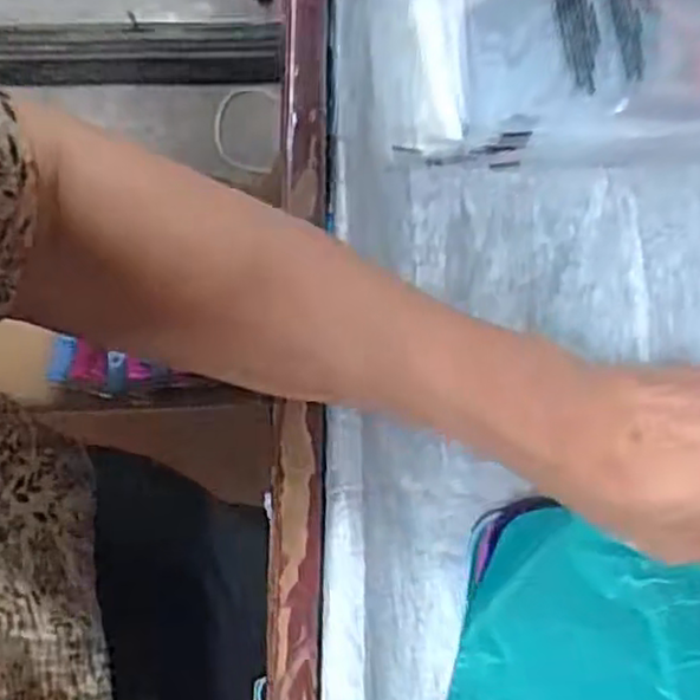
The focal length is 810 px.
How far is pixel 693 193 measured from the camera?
43.3 centimetres

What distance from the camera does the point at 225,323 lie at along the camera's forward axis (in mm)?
302

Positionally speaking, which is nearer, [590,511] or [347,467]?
[590,511]

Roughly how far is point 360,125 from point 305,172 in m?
0.043

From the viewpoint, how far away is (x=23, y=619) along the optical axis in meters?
0.282

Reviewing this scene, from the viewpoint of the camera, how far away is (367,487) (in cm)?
35.5

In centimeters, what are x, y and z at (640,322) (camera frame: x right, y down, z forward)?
(13.5, -1.1, 40.6)

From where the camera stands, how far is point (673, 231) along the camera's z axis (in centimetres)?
42.4

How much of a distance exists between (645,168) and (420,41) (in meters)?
0.129

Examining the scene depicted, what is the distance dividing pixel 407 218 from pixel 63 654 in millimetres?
257

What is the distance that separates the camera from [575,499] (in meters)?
0.319

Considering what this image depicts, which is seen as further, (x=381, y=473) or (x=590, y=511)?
(x=381, y=473)

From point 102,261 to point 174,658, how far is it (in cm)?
34.0

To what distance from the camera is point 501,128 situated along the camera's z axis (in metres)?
0.431

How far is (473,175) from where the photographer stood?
1.394ft

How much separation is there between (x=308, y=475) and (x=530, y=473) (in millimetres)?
93

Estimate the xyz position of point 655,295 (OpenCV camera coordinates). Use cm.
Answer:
(14.3, -2.4, 41.2)

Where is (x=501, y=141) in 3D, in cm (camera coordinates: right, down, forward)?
(7.3, -10.2, 43.0)

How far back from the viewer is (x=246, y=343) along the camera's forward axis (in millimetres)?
307

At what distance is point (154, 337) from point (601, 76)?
0.279 meters
